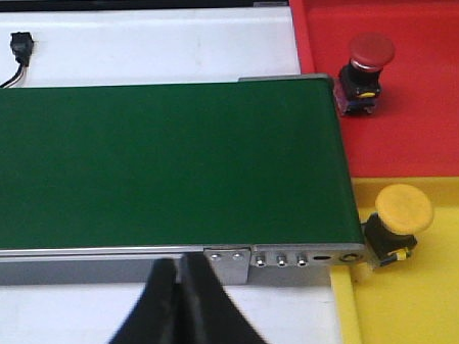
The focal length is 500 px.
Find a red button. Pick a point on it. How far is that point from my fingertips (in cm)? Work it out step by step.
Where the fingertips would meet: pixel (189, 296), depth ≈ 11.7 cm
Red button: pixel (370, 48), depth ≈ 42.6 cm
Ahead = object depth - fingertip depth = 42.6 - 11.7 = 30.9 cm
Right of the fingertips ≈ 16.0 cm
Down from the fingertips ≈ -12.5 cm
Straight-line distance = √(ahead² + right² + down²) = √(30.9² + 16.0² + (-12.5)²) = 37.0 cm
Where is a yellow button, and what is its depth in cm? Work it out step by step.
Location: (405, 208)
Edge pixels: (404, 184), (404, 234)
Span in the image = 234 - 184 = 50 px
True span ≈ 3.6 cm
Distance from the camera = focal length · true span / span in the image = 500 · 3.6 / 50 = 36.0 cm
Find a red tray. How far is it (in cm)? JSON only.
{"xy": [437, 124], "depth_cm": 47.3}
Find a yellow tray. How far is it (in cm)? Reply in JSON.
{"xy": [422, 321], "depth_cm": 37.6}
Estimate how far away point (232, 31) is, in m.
0.558
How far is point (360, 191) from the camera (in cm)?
41.7
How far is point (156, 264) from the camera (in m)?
0.109
